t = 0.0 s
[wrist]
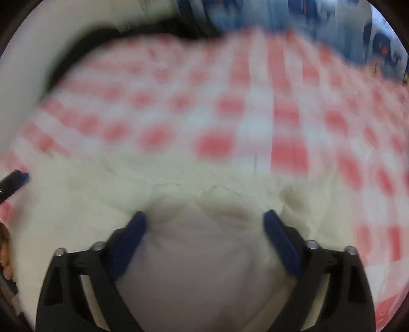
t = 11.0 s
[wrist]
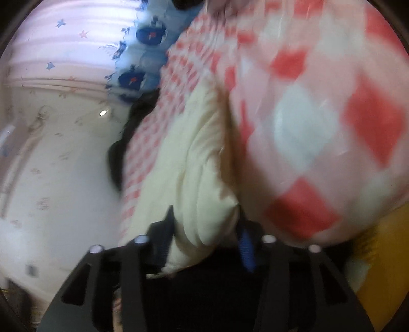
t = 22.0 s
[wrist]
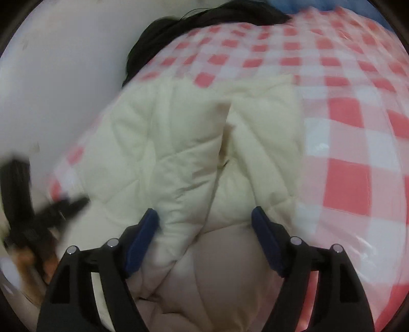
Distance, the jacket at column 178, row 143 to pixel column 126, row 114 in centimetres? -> 7.9 cm.
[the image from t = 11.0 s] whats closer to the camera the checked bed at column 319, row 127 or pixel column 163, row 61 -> The checked bed at column 319, row 127.
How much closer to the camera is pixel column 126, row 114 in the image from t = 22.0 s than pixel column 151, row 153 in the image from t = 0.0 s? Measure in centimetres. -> 8.9 cm.
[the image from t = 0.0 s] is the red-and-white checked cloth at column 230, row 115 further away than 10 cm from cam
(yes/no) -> Yes.
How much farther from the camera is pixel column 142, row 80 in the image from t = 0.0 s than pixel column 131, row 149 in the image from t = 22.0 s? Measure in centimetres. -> 26.6 cm.
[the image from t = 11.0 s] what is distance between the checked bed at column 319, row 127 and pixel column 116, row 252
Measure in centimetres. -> 16.2 cm.
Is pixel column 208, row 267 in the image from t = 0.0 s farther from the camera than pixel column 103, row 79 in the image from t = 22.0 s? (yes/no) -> No.
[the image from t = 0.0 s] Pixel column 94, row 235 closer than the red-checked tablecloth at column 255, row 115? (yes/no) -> Yes.
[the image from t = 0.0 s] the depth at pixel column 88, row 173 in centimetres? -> 20.9 cm.
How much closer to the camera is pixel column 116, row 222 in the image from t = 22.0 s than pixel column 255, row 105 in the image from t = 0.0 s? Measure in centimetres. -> 15.9 cm.
